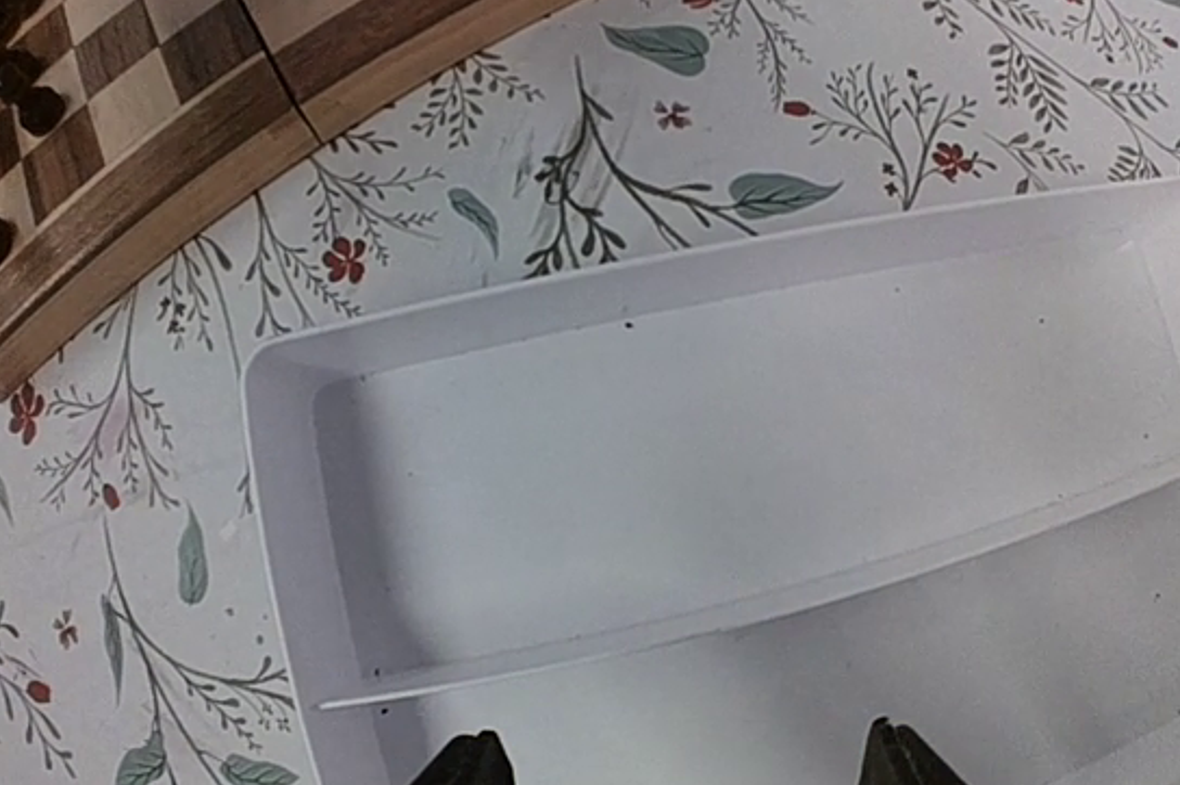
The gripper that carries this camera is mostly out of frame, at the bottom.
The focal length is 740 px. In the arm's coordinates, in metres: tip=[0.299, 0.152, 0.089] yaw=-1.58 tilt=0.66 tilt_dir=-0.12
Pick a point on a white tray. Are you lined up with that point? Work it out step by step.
White tray: at (675, 519)
Spot straight below the gripper: (653, 673)
Gap right in the picture: about 0.006 m
Gap up in the picture: about 0.039 m
Picture right, in the arm's axes = (cos(yaw), sin(yaw)) = (cos(-1.58), sin(-1.58)) = (-0.009, -1.000)
Picture up, in the arm's axes = (-sin(yaw), cos(yaw)) = (1.000, -0.009)
Move = gap right * picture right + gap up * picture up = 0.006 * (-0.009, -1.000) + 0.039 * (1.000, -0.009) = (0.039, -0.006) m
Goal = tip + move = (0.299, 0.152) + (0.039, -0.006) = (0.338, 0.146) m
Length of the move = sqrt(0.039^2 + (-0.006)^2) = 0.039 m
Lined up (within 0.02 m)? 0.039 >= 0.02, so no
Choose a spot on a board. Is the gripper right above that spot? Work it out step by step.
Board: at (226, 20)
Spot straight below the gripper: (653, 673)
Gap right in the picture: about -0.127 m
Gap up in the picture: about 0.181 m
Picture right, in the arm's axes = (cos(yaw), sin(yaw)) = (cos(-1.58), sin(-1.58)) = (-0.009, -1.000)
Picture up, in the arm's axes = (-sin(yaw), cos(yaw)) = (1.000, -0.009)
Move = gap right * picture right + gap up * picture up = -0.127 * (-0.009, -1.000) + 0.181 * (1.000, -0.009) = (0.182, 0.125) m
Goal = tip + move = (0.299, 0.152) + (0.182, 0.125) = (0.481, 0.277) m
Length of the move = sqrt(0.182^2 + 0.125^2) = 0.221 m
Lined up (within 0.02 m)? 0.221 >= 0.02, so no
